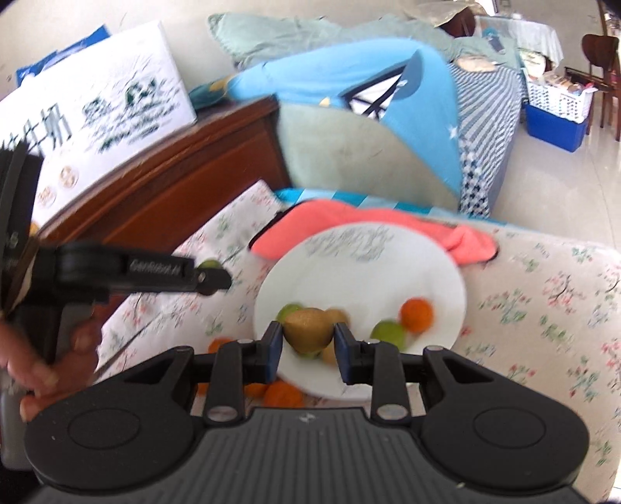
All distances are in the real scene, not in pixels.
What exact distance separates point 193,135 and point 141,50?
0.182m

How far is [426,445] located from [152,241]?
0.412 meters

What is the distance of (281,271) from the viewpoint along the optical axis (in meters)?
0.321

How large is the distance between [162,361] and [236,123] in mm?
414

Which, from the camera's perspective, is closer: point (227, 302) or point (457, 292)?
point (457, 292)

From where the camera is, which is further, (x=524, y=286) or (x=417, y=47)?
(x=417, y=47)

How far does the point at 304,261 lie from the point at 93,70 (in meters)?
0.411

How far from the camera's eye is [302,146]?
48.3cm

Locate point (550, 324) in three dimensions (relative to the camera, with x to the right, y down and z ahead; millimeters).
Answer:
(231, 61, 197)

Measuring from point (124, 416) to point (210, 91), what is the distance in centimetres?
67.5

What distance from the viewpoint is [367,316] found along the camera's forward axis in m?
0.261

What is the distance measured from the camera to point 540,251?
26.3cm

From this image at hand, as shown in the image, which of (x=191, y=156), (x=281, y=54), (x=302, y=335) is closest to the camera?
(x=302, y=335)

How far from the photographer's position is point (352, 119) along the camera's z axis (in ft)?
1.252

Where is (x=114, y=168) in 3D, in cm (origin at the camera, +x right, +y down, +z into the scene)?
(-27.7, -13.4, 33.3)

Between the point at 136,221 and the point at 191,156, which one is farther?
the point at 191,156

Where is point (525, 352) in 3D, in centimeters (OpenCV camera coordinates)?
(19.1, 8.0, 19.0)

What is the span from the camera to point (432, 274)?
266 millimetres

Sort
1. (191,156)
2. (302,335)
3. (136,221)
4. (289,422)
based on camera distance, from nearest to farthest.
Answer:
(289,422) → (302,335) → (136,221) → (191,156)

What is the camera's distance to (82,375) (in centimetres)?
12.4

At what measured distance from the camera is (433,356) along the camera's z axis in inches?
3.16

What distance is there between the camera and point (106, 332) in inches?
12.26

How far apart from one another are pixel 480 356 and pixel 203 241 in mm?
374
